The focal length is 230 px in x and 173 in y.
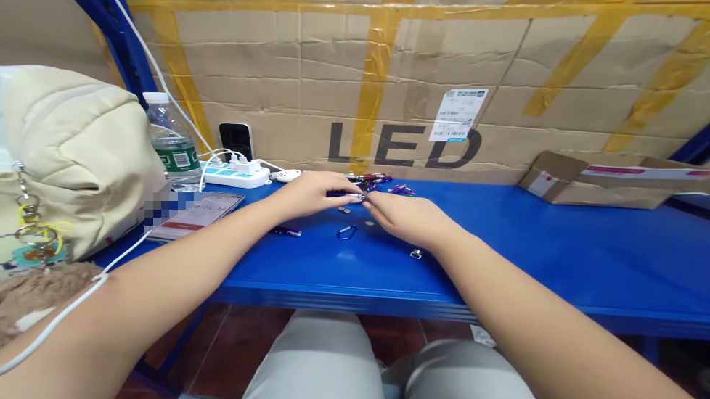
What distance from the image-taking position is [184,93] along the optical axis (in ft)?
1.351

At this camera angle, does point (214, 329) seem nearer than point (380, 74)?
No

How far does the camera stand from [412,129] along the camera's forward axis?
1.693 feet

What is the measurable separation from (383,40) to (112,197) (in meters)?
0.501

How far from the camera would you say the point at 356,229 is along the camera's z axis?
1.161ft

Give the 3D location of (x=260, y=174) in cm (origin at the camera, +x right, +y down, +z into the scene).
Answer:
(-20.5, -7.4, 47.2)

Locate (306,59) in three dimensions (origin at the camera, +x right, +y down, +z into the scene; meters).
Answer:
(-0.089, -0.338, 0.401)

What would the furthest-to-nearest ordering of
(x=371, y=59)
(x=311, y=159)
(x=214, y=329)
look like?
(x=214, y=329)
(x=311, y=159)
(x=371, y=59)

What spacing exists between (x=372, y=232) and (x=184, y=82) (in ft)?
1.724

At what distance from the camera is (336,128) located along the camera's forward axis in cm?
49.9

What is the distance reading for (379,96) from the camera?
0.460 m

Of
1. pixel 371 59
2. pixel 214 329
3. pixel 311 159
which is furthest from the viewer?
pixel 214 329

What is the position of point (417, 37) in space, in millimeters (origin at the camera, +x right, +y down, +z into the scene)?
(103, -361, 400)

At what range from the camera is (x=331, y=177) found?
300 mm

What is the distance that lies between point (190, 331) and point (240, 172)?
0.804 m

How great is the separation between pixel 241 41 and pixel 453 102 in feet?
1.366

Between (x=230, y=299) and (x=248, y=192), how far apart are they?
28.7 centimetres

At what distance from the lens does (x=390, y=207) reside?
30.7 cm

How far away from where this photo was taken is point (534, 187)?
58.8 cm

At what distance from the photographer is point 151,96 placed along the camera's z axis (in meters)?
0.299

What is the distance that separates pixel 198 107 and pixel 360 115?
346 mm

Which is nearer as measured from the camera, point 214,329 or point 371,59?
point 371,59
